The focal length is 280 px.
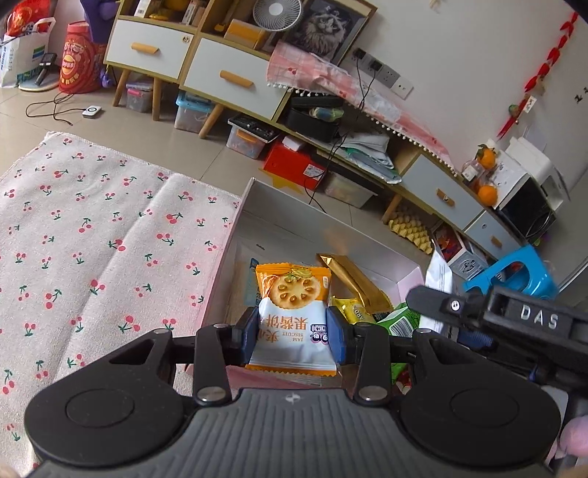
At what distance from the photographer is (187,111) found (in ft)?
2.959

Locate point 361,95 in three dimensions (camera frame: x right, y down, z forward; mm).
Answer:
(244, -536, 824)

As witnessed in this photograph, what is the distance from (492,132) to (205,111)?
4.449 ft

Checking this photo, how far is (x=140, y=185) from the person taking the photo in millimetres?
257

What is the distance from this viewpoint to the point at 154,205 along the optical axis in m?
0.249

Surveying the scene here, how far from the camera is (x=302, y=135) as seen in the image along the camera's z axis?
3.007 ft

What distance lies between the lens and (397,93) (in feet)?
3.297

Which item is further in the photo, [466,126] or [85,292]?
[466,126]

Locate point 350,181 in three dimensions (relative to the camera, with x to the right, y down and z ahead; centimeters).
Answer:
(23.2, -27.0, 104.8)

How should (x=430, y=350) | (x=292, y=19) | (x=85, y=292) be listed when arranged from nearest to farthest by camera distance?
(x=430, y=350), (x=85, y=292), (x=292, y=19)

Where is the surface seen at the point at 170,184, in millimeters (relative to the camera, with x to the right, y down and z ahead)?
(-134, -72, 276)

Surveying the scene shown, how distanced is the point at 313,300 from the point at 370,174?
3.143 ft

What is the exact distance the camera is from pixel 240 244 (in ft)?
0.791

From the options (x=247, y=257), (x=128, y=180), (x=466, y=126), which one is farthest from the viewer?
(x=466, y=126)

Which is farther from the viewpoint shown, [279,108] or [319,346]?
[279,108]

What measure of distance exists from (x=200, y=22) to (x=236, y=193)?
63.1 centimetres

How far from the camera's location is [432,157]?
3.024 feet

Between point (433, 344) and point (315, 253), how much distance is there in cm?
23.7

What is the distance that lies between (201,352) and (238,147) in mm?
1031

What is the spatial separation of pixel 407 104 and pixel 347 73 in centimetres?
36.3

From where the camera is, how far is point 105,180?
238 millimetres

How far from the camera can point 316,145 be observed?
935 millimetres
